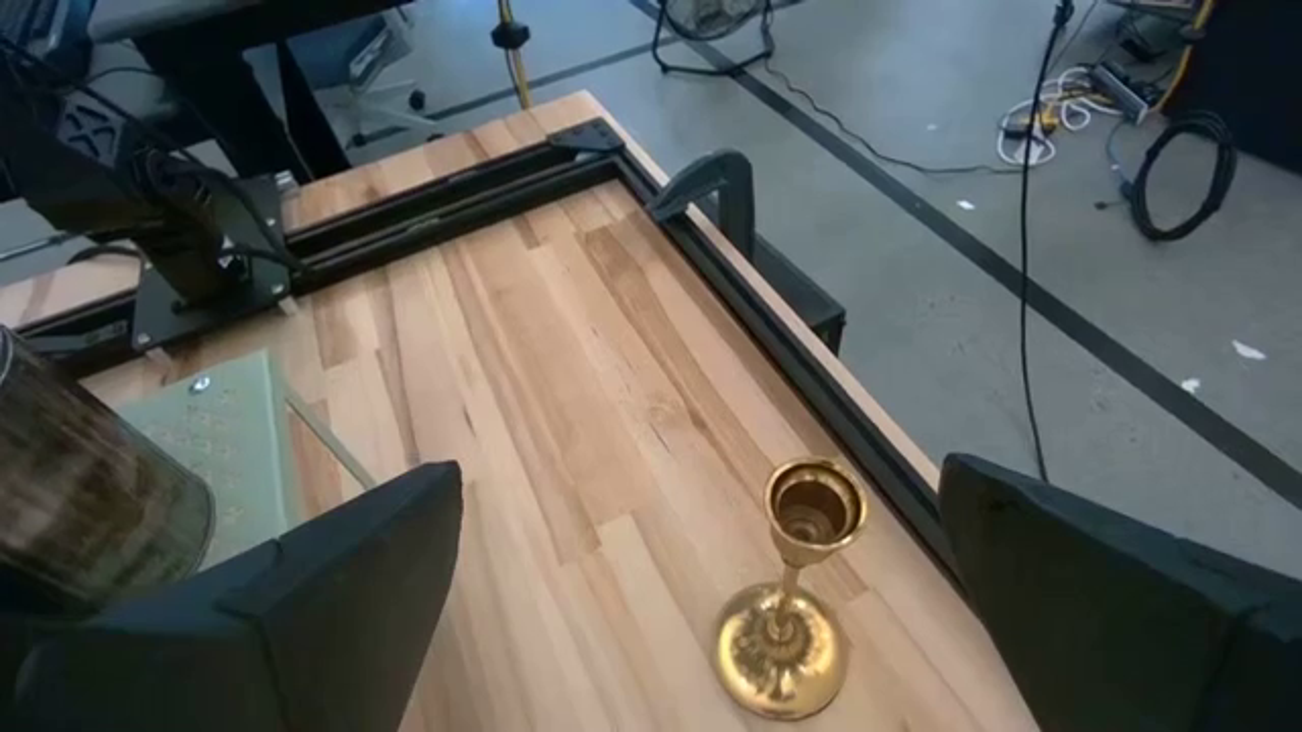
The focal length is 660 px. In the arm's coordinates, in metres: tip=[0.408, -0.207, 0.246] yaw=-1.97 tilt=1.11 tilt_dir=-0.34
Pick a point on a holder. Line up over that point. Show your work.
Holder: at (790, 590)
Spot straight below the gripper: below the picture
Error right in the picture ≈ 0.029 m
Error up in the picture ≈ 0.058 m
Picture right, in the arm's axes = (cos(yaw), sin(yaw)) = (cos(-1.97), sin(-1.97)) = (-0.389, -0.921)
Picture up, in the arm's axes = (-sin(yaw), cos(yaw)) = (0.921, -0.389)
Move = error right * picture right + error up * picture up = 0.029 * (-0.389, -0.921) + 0.058 * (0.921, -0.389) = (0.042, -0.049) m
Goal = tip + move = (0.408, -0.207) + (0.042, -0.049) = (0.450, -0.256) m
Length of the move = sqrt(0.042^2 + (-0.049)^2) = 0.065 m
Lined up to begin with (within 0.02 m)? 0.065 >= 0.02, so no
